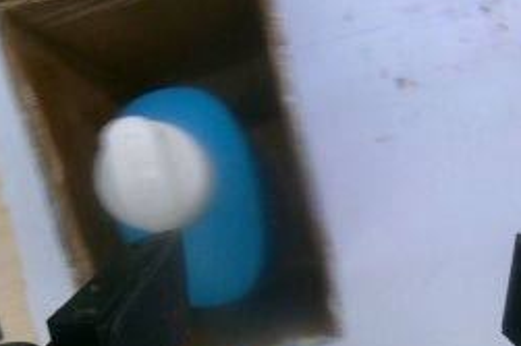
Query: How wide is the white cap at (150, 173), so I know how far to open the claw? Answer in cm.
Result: Around 3.3 centimetres across.
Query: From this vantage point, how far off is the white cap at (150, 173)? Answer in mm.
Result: Around 128 millimetres.
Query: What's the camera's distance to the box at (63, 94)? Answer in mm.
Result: The box at (63, 94) sits about 187 millimetres away.
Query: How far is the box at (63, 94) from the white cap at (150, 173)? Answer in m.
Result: Best guess: 0.091 metres.
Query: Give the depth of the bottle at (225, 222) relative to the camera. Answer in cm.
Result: Around 15.4 centimetres.
